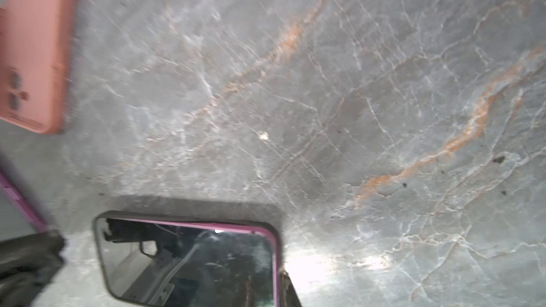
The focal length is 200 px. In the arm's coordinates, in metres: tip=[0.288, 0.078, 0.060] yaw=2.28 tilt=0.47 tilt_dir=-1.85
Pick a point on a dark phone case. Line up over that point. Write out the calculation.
Dark phone case: pixel (98, 249)
Going straight down, the gripper lands at: (282, 244)
Error right in the picture ~ -0.167 m
Error up in the picture ~ -0.021 m
Picture right, in the arm's axes = (cos(yaw), sin(yaw)) = (cos(2.28), sin(2.28)) = (-0.651, 0.759)
Picture up, in the arm's axes = (-sin(yaw), cos(yaw)) = (-0.759, -0.651)
Move = error right * picture right + error up * picture up = -0.167 * (-0.651, 0.759) + (-0.021) * (-0.759, -0.651) = (0.125, -0.113) m
Goal = tip + move = (0.288, 0.078) + (0.125, -0.113) = (0.413, -0.035) m
Length of the move = sqrt(0.125**2 + (-0.113)**2) = 0.169 m
Already lined up (within 0.02 m)? 0.169 >= 0.02, so no
